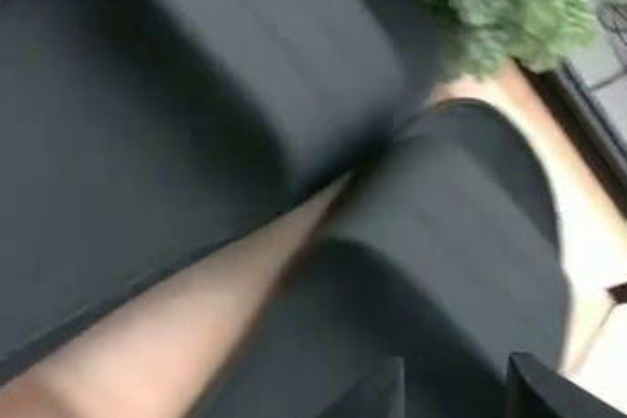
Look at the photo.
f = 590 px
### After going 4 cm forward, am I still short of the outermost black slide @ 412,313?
yes

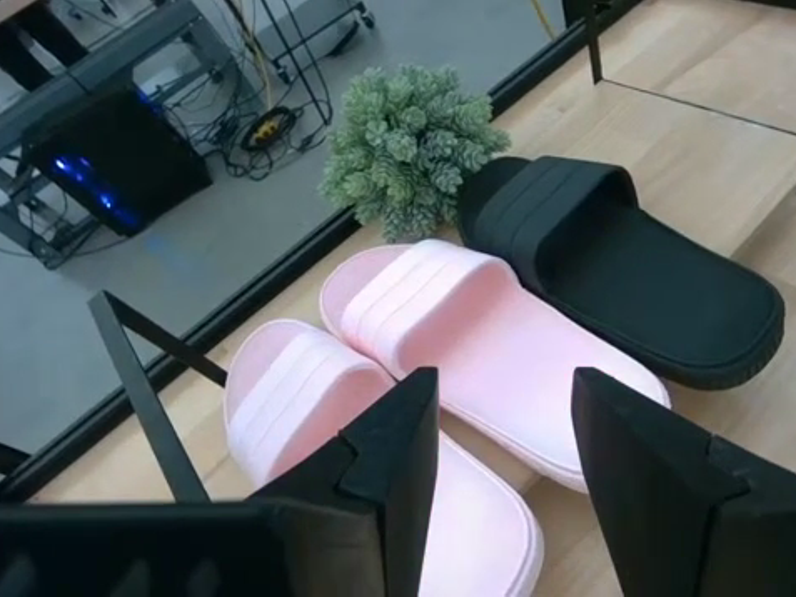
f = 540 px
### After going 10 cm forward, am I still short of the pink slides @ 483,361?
yes

